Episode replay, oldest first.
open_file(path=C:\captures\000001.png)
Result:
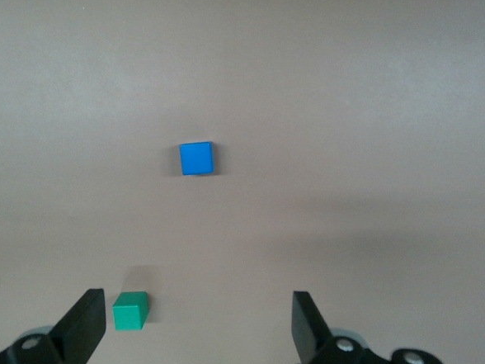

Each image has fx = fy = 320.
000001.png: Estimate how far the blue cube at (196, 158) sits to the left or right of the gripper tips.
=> Left by 1.1 inches.
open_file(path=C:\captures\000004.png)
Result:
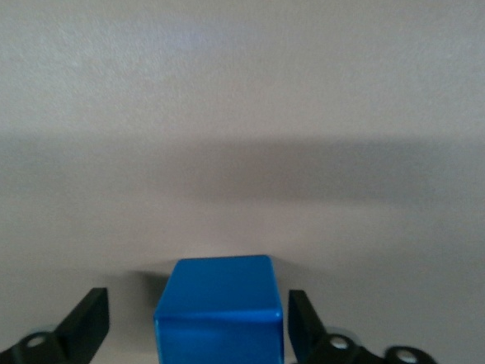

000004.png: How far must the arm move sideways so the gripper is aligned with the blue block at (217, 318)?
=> Right by 0.3 inches.
